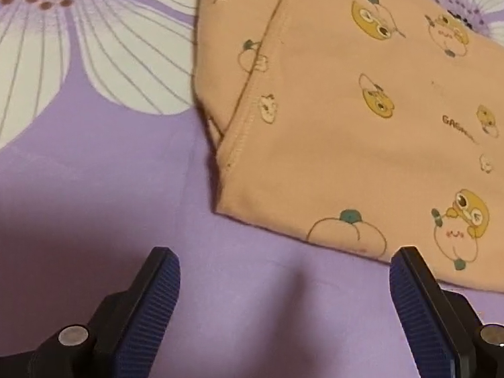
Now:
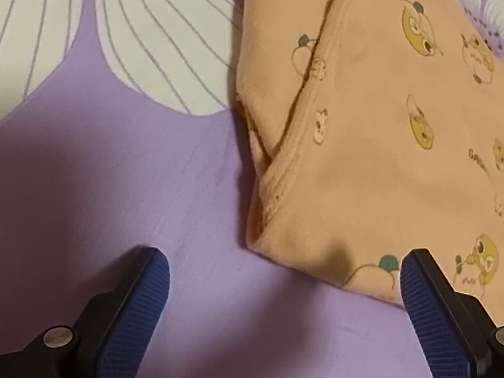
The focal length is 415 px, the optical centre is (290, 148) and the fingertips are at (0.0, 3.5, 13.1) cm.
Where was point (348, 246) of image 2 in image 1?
[306, 203]
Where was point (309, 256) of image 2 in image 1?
[267, 212]
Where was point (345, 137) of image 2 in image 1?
[295, 116]
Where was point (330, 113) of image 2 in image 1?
[277, 97]
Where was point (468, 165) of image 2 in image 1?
[442, 130]
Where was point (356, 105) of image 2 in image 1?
[304, 88]
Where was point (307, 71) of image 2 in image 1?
[251, 67]
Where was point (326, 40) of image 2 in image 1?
[268, 40]
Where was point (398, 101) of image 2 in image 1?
[349, 80]
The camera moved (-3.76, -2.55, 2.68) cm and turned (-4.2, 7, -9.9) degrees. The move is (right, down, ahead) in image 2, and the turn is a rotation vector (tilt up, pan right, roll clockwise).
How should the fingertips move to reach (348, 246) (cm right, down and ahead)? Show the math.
In image 1: (306, 203)
Lens distortion: small
With the camera's turn undone = (306, 203) rotated by (4.2, -7, 9.9) degrees = (248, 170)
Disparity in x = 248 - 348 = -100 px
Pixels from centre = 248 - 290 = -42 px
Depth = (focal length × move right - pixels from centre × move ahead) / disparity = (415 × (-3.76) - (-42) × 2.68) / (-100) = (-1560.4 - (-112.56)) / (-100) = -1447.84 / (-100) = 14.5 cm
Right of the camera = (x - centre x) × depth / focal length = (348 - 290) × 14.5 / 415 = 2.0 cm
Down from the camera = (y - centre y) × depth / focal length = (246 - 148) × 14.5 / 415 = 3.4 cm
Offset = (right, down, depth) - fingertips = (2.0, 3.4, 14.5) - (0.0, 3.5, 13.1) = (2.0, -0.1, 1.4) cm
Between the fingers? maybe
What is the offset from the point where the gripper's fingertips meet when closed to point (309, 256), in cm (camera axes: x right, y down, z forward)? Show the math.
In image 1: (267, 212)
Lens distortion: small
With the camera's turn undone = (267, 212) rotated by (4.2, -7, 9.9) degrees = (208, 173)
Disparity in x = 208 - 309 = -101 px
Pixels from centre = 208 - 290 = -82 px
Depth = (focal length × move right - pixels from centre × move ahead) / disparity = (415 × (-3.76) - (-82) × 2.68) / (-101) = (-1560.4 - (-219.76)) / (-101) = -1340.64 / (-101) = 13.3 cm
Right of the camera = (x - centre x) × depth / focal length = (309 - 290) × 13.3 / 415 = 0.6 cm
Down from the camera = (y - centre y) × depth / focal length = (256 - 148) × 13.3 / 415 = 3.5 cm
Offset = (right, down, depth) - fingertips = (0.6, 3.5, 13.3) - (0.0, 3.5, 13.1) = (0.6, 0.0, 0.2) cm
Between the fingers? yes
